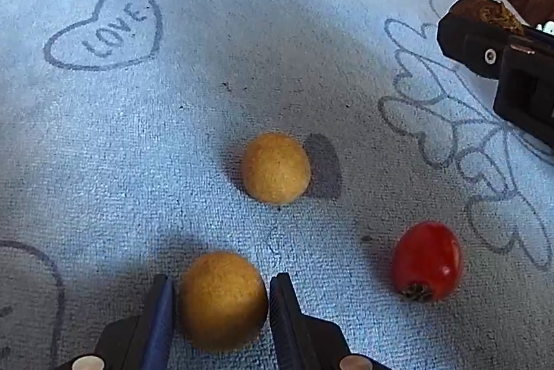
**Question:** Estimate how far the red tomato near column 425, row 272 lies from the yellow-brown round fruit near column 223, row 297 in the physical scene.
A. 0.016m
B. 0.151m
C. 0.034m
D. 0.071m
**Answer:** D

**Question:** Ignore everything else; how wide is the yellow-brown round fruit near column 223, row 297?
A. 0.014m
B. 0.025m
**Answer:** B

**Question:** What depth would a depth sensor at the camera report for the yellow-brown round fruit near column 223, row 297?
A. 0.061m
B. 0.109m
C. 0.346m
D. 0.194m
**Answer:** B

